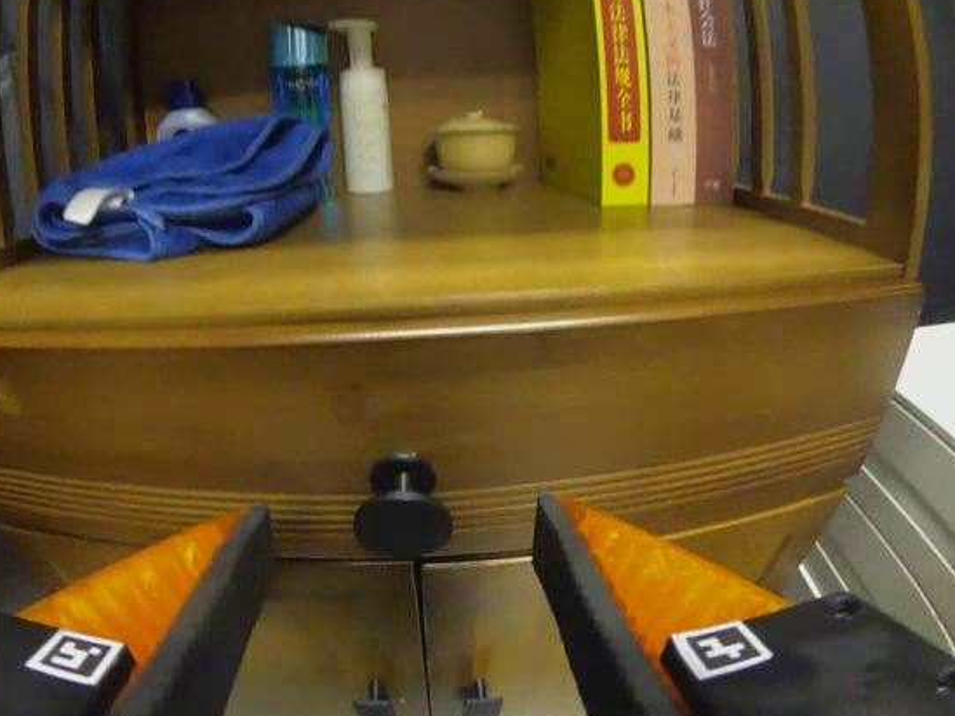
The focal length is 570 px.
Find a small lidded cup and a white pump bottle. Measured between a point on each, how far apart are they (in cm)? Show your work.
Small lidded cup: pixel (475, 148), depth ~ 47.1 cm
White pump bottle: pixel (364, 108), depth ~ 49.6 cm
Offset in the image plane ~ 11.0 cm
Depth offset = 49.6 - 47.1 = 2.5 cm
Distance = sqrt(offset in the image plane**2 + depth offset**2) = sqrt(11.0**2 + 2.5**2) = 11.3 cm
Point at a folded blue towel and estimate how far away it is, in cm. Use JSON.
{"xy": [185, 192], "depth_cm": 31.6}
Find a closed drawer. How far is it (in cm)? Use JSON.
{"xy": [411, 409], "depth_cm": 23.2}
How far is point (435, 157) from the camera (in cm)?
54.9
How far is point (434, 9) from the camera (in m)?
0.51
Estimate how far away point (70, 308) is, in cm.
24.1
